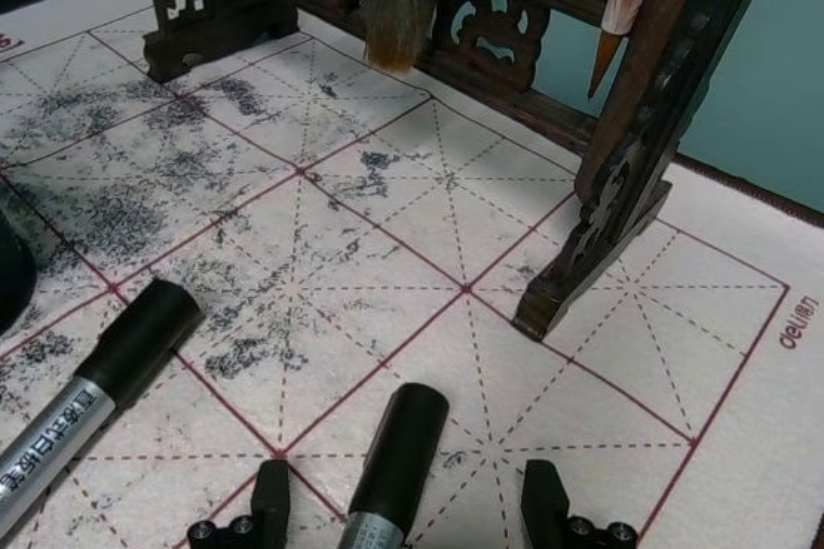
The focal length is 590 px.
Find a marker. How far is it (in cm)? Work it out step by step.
Pixel: (380, 515)
Endpoints: (356, 492), (414, 513)
Span in the image = √((414 - 356)² + (513 - 492)²) = 62 px
Actual span ≈ 1.8 cm
Depth = focal length × actual span / span in the image = 590 × 1.8 / 62 = 17.1 cm
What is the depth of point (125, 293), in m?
0.232
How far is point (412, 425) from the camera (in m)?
0.183
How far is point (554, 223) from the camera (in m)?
0.271
